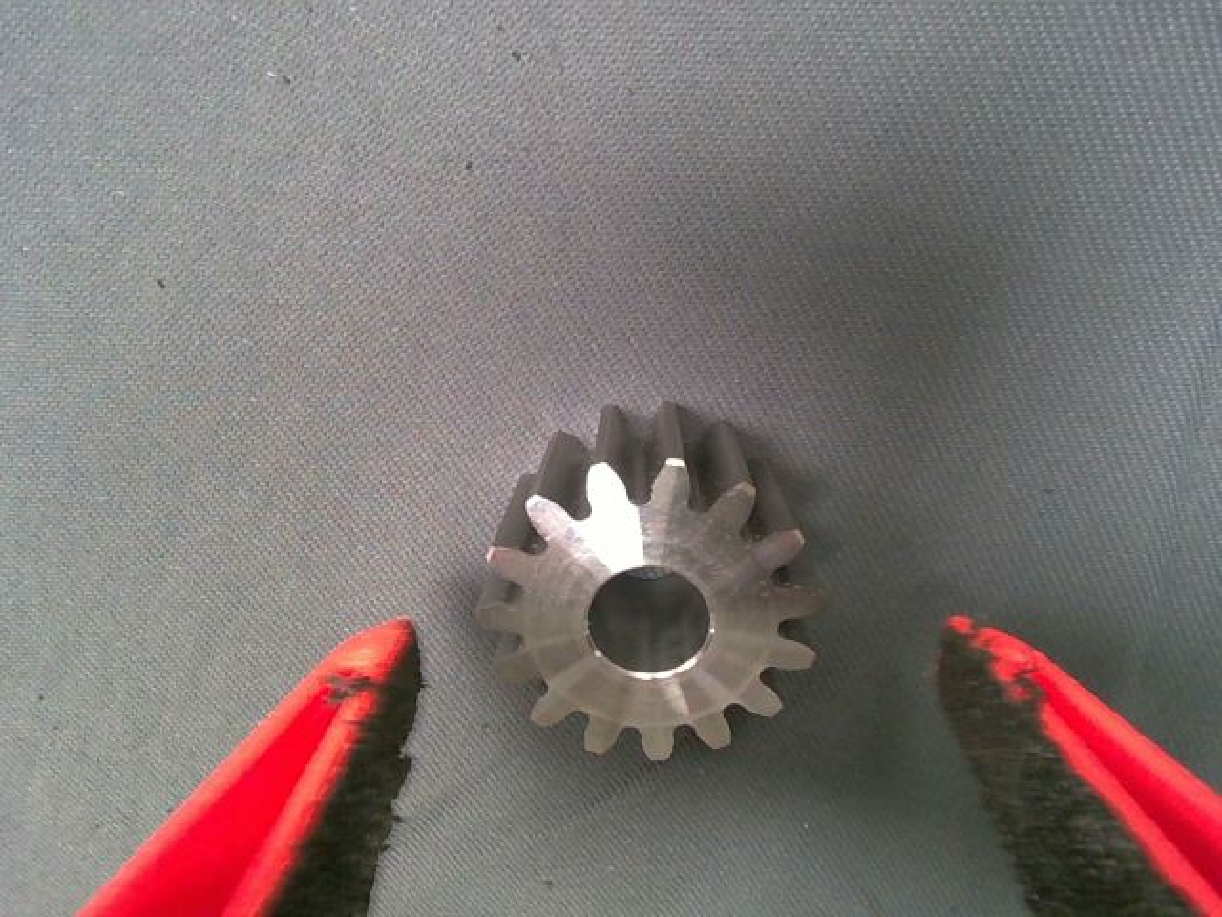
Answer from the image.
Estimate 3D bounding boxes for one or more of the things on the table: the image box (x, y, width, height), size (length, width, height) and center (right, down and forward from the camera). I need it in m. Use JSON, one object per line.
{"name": "silver metal gear", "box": [477, 403, 344, 357], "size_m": [0.041, 0.039, 0.026], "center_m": [0.005, 0.015, 0.101]}

